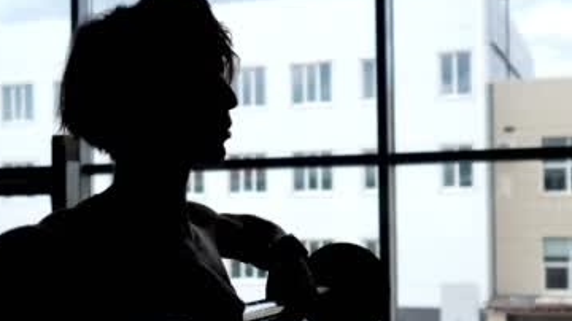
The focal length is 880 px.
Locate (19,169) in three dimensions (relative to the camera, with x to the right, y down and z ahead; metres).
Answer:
(-1.32, 0.04, 4.29)

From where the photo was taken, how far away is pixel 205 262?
81cm

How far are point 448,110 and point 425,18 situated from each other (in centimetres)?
42

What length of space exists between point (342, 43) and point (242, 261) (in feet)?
10.2

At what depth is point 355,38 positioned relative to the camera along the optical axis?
3974 mm

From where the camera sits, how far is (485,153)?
146 inches

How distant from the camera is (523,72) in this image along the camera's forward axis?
13.0ft

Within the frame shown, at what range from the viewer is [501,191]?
3.89 meters

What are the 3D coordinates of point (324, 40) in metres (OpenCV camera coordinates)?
(0.18, -0.55, 4.09)

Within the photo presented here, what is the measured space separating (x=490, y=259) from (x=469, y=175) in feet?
1.32

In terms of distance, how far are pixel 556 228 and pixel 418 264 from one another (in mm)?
619

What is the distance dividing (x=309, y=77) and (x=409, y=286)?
3.53 feet

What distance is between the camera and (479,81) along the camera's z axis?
3.94 meters

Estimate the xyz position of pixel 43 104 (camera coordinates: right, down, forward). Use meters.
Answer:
(-1.25, -0.29, 4.48)

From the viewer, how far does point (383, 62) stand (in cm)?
385

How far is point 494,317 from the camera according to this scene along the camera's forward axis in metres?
3.81

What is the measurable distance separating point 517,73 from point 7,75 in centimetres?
257

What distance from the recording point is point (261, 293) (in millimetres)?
989
